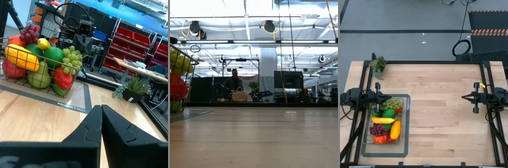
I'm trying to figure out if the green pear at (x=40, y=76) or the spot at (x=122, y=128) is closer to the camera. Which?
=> The spot at (x=122, y=128)
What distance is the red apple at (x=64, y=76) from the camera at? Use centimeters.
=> Approximately 49.9 centimeters
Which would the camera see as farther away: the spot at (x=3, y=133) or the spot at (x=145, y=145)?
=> The spot at (x=3, y=133)
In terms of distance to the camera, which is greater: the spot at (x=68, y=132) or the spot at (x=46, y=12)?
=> The spot at (x=46, y=12)
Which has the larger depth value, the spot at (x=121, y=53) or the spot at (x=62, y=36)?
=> The spot at (x=121, y=53)
